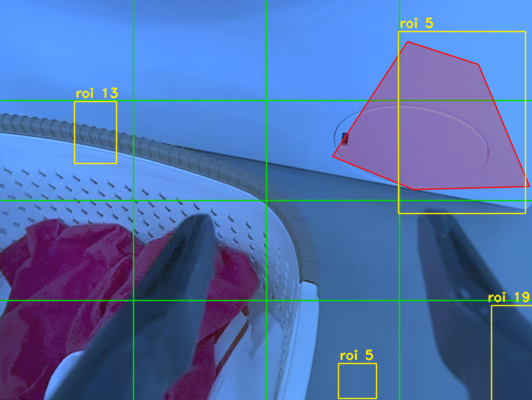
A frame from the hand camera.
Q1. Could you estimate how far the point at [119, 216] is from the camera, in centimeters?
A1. ~37.0 cm

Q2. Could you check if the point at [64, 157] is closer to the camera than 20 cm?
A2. No

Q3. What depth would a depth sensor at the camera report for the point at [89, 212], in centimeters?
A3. ~37.7 cm

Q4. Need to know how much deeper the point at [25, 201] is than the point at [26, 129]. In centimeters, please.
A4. ~5.5 cm

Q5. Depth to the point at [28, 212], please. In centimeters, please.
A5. ~37.1 cm

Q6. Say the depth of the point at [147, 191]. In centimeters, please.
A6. ~33.0 cm

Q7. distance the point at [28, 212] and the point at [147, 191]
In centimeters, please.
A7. ~10.1 cm

